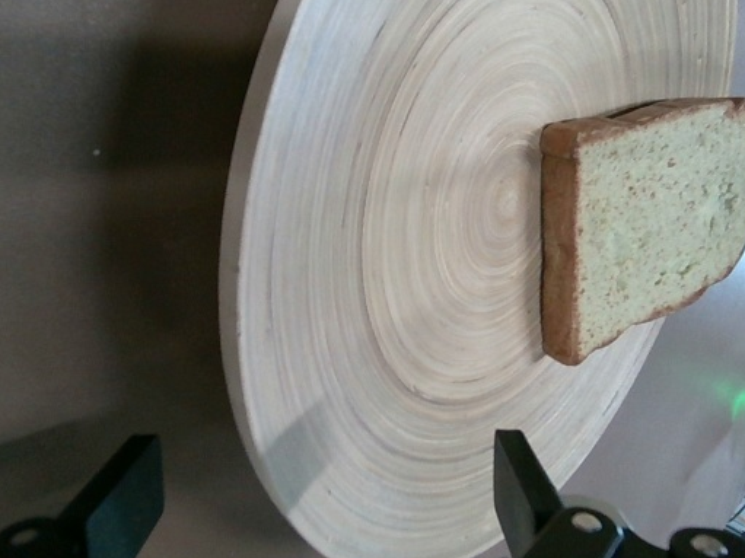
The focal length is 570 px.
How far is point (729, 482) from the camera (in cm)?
94.7
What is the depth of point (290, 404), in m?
0.15
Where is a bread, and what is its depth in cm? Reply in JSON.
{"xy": [650, 187], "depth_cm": 26.3}
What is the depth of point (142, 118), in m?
0.14
